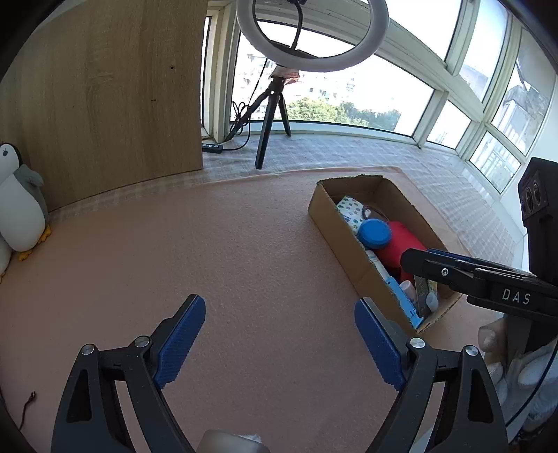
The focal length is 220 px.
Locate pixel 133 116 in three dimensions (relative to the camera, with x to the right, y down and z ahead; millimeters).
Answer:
(-251, -206, 258)

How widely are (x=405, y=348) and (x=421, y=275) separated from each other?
0.089 m

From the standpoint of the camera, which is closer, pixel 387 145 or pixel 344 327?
pixel 344 327

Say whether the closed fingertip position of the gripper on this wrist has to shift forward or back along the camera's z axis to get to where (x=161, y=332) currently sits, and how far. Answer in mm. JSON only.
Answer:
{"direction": "back", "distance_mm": 58}

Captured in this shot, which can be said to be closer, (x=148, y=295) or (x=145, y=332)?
(x=145, y=332)

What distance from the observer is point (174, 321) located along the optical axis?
0.266 ft

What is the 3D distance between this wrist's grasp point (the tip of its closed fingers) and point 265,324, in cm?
12.5

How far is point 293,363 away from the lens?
21.2cm

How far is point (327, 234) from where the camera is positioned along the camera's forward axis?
1.048 feet

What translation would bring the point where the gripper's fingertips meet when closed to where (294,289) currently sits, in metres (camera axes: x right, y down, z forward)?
(0.018, 0.032, 0.140)

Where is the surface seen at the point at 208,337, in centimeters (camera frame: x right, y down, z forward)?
(-8.1, 11.2, 21.3)

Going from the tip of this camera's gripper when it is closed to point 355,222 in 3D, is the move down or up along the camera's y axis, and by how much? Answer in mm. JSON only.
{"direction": "up", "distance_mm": 59}

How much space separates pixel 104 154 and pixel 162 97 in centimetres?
14.8

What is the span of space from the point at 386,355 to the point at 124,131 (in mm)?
438

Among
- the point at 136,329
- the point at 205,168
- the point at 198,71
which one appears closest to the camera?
the point at 136,329

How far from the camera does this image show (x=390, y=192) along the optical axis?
37.2 centimetres

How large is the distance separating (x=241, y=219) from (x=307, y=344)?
0.668 ft

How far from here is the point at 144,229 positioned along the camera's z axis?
282 millimetres

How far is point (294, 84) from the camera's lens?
481mm

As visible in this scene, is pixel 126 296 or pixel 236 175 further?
pixel 236 175

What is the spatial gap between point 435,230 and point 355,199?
0.775 ft

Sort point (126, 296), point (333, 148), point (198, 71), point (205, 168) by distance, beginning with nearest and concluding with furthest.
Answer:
point (126, 296) → point (198, 71) → point (205, 168) → point (333, 148)

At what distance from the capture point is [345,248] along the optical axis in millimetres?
286

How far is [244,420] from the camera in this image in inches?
6.35

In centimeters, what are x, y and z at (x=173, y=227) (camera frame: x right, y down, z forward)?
(-16.0, -1.5, 29.4)

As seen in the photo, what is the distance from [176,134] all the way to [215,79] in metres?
0.160

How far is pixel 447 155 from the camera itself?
96.2 cm
